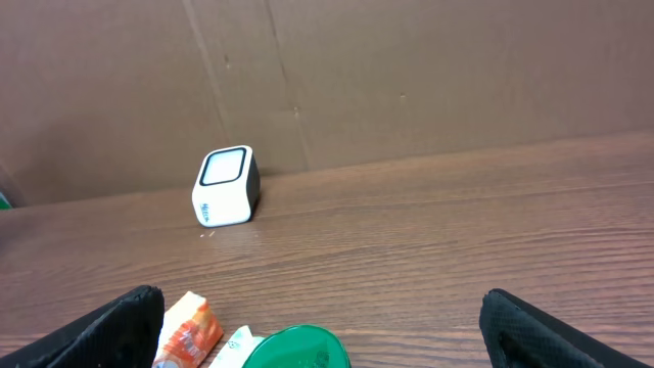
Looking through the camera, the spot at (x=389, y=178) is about 55.6 cm away.
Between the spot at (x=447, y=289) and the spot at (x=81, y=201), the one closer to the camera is the spot at (x=447, y=289).
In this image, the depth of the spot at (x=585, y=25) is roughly 47.7 cm.
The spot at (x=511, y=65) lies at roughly 51.7 cm from the camera.
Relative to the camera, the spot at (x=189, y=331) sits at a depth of 28.7 cm.
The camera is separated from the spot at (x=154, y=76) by 62.5 cm.
